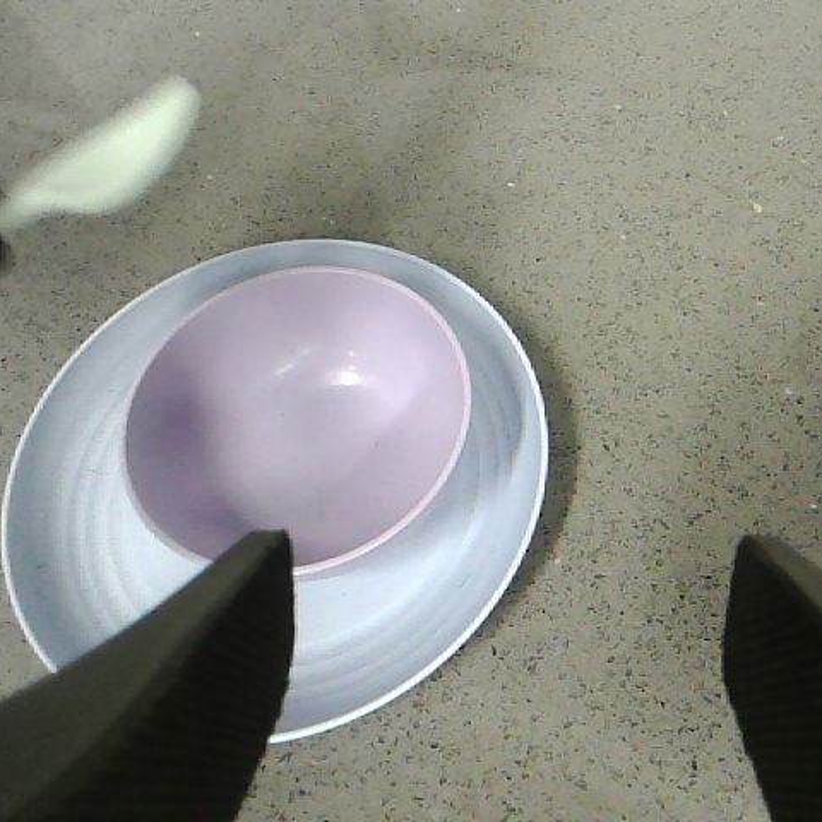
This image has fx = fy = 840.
(1) fingertips to the plate seen at (x=89, y=569) under 20 inches?
Solution: Yes
(2) From the camera, how far is the bowl seen at (x=302, y=406)?
Solution: 14.9 inches
(3) How far must I translate sideways so my jaws align with the bowl seen at (x=302, y=406)?
Solution: Left 3.7 inches
